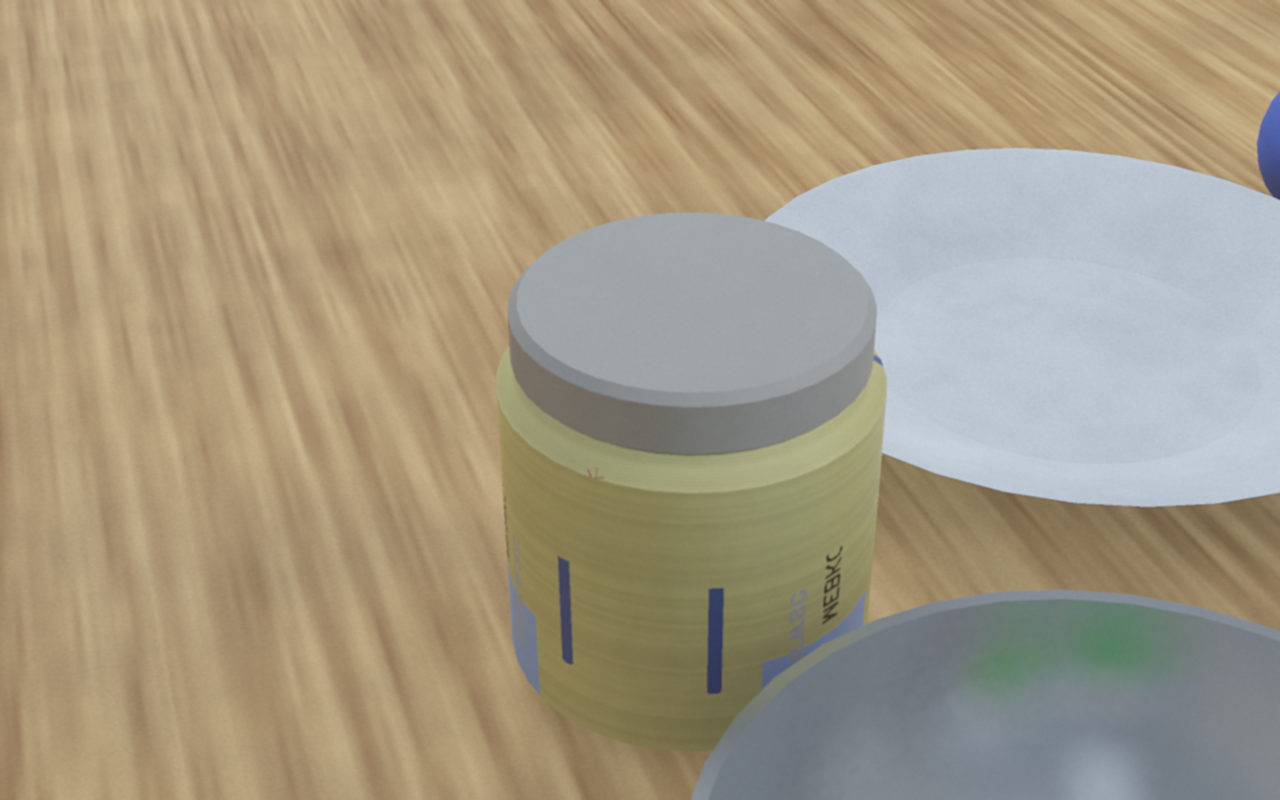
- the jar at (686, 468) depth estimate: 342 mm
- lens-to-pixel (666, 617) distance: 360 mm
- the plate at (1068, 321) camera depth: 531 mm
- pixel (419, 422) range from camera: 496 mm
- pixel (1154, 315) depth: 533 mm
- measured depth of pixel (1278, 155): 565 mm
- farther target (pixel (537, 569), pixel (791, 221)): Pixel (791, 221)
